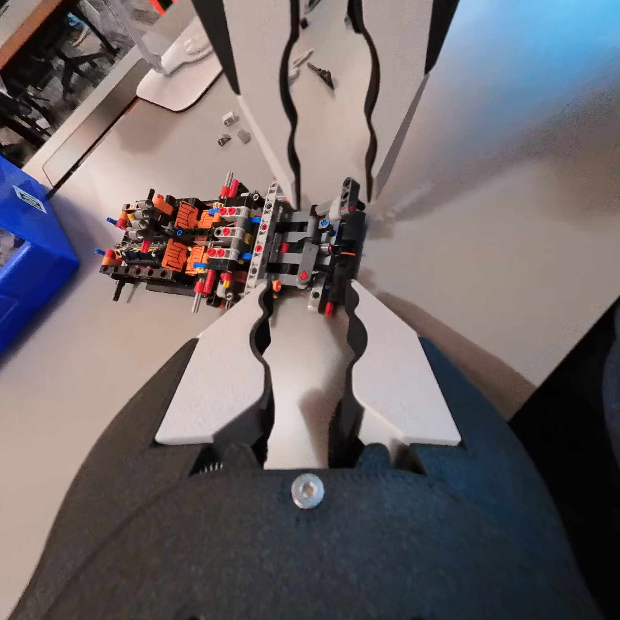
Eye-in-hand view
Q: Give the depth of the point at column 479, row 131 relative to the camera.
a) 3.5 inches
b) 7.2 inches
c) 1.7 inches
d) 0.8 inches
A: b) 7.2 inches
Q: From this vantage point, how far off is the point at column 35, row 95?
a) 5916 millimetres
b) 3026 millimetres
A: b) 3026 millimetres
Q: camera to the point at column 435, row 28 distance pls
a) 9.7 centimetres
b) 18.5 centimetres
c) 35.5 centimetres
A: a) 9.7 centimetres
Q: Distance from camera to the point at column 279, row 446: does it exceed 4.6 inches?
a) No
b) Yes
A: b) Yes
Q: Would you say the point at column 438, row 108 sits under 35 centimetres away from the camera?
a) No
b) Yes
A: b) Yes
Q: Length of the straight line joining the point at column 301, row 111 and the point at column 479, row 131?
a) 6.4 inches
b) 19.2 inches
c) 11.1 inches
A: a) 6.4 inches
